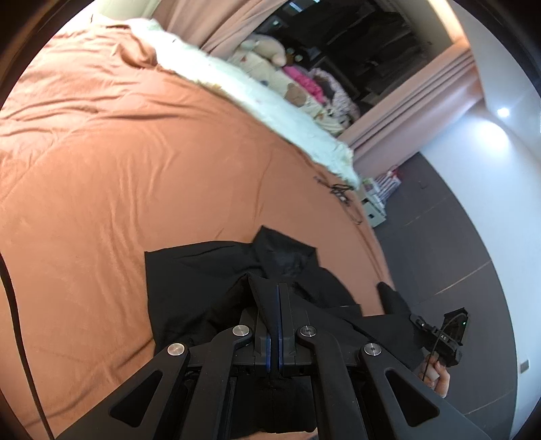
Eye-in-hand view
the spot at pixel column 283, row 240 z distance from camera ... 44.5 centimetres
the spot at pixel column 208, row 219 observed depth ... 37.1 centimetres
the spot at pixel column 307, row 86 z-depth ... 135.5 centimetres
